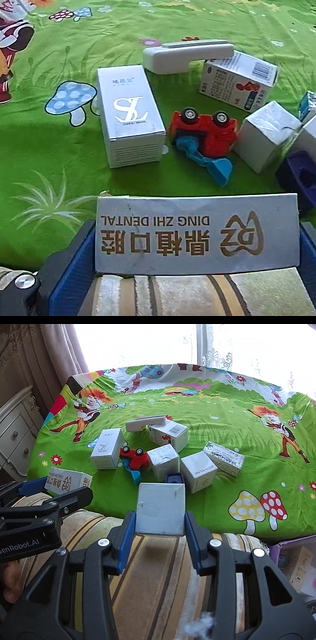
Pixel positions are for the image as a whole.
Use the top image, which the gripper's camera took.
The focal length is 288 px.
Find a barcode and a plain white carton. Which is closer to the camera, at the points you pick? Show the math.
Barcode: pixel (264, 73), depth: about 26.8 cm
Plain white carton: pixel (267, 134), depth: about 21.5 cm
Comparison: 21.5 < 26.8
Closer to the camera: plain white carton
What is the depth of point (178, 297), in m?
0.138
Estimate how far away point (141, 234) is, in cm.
10.2
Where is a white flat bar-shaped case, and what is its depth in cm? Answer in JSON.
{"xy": [186, 55], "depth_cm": 25.7}
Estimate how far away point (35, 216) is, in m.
0.184
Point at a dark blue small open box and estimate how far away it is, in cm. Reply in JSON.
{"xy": [305, 181], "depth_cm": 22.6}
